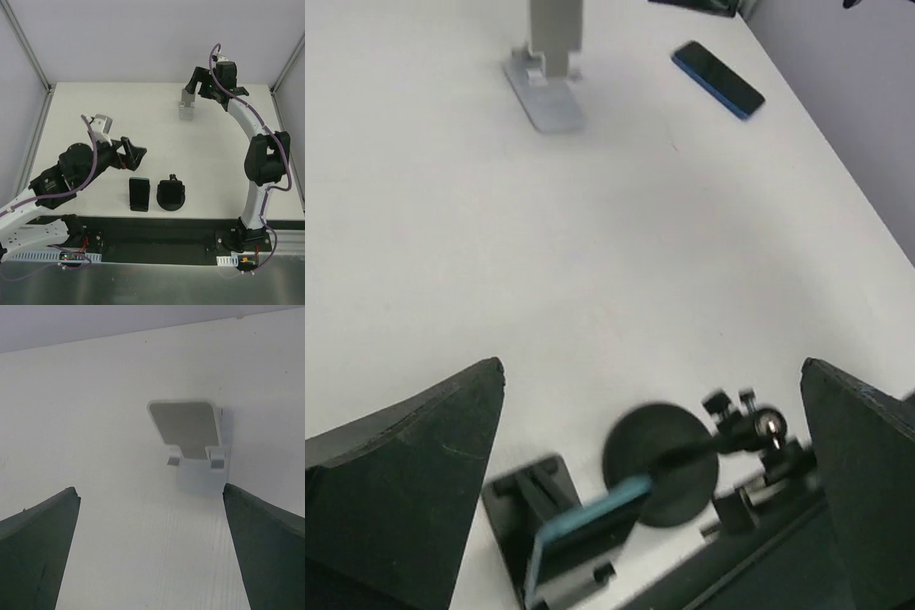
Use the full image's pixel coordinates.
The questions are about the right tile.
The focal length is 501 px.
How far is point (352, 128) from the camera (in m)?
0.478
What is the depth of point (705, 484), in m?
0.454
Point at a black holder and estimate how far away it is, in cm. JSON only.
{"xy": [530, 493], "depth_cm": 36.7}
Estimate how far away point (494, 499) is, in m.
0.392
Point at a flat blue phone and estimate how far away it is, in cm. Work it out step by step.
Pixel: (718, 79)
Edge pixels: (680, 48), (755, 110)
Size in the image = sqrt((755 - 680)^2 + (110 - 48)^2) = 97 px
Physical size ≈ 14.3 cm
Depth = focal length * physical size / size in the image = 501 * 14.3 / 97 = 73.9 cm
